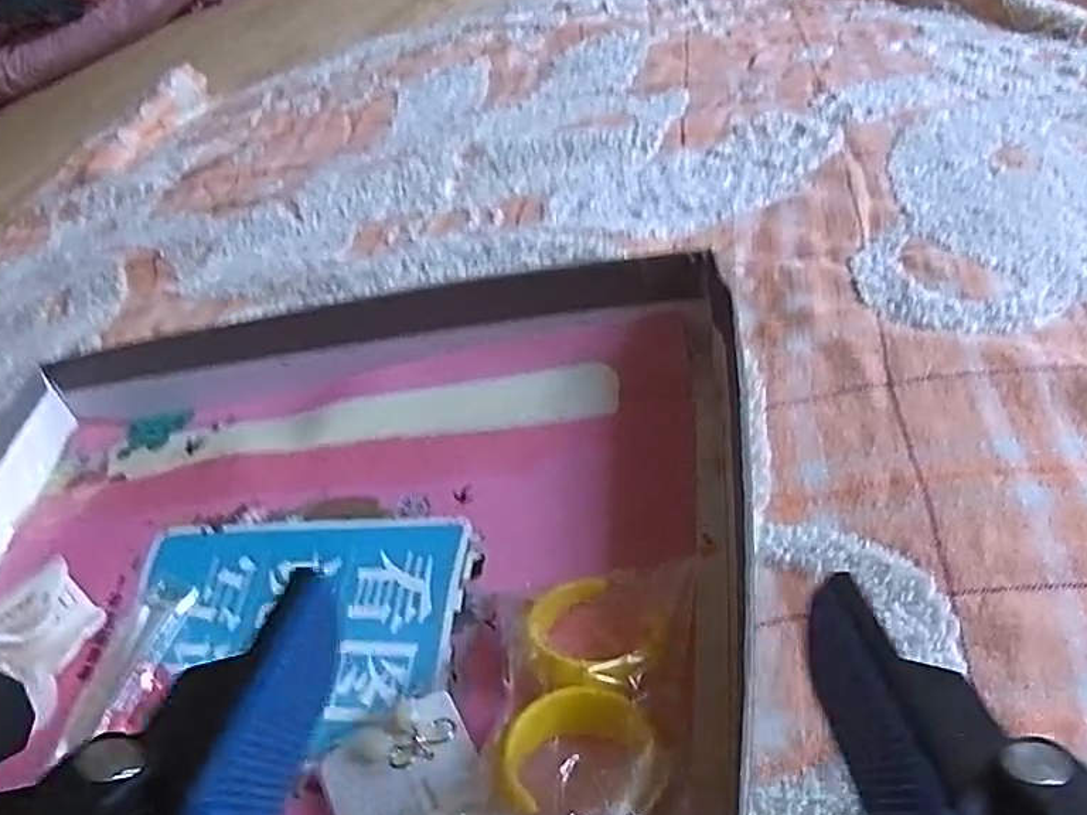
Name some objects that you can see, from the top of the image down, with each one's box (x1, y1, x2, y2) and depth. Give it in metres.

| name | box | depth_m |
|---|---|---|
| blue card | [142, 519, 474, 757] | 0.244 |
| yellow ring | [525, 576, 665, 690] | 0.195 |

